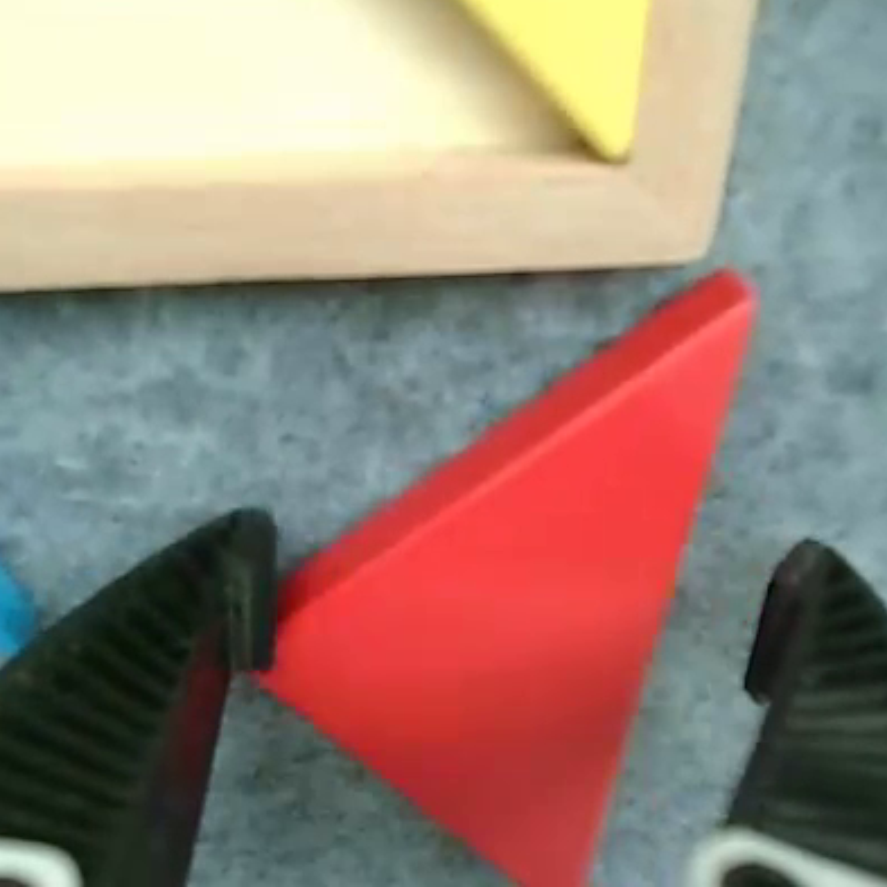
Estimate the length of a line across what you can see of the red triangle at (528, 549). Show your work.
Physical span ≈ 3.3 cm
Endpoints: (381, 506), (671, 592)
Apparent span = √((671 − 381)² + (592 − 506)²) = 302 px
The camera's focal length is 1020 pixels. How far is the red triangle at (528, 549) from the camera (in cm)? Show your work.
Depth = focal length × physical span / apparent span = 1020 × 3.3 / 302 = 11.1 cm
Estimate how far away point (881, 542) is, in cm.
12.2
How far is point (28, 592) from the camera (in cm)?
11.9
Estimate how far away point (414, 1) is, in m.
0.088
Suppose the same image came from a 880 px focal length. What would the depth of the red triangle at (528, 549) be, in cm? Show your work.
Depth = focal length × physical span / apparent span = 880 × 3.3 / 302 = 9.6 cm
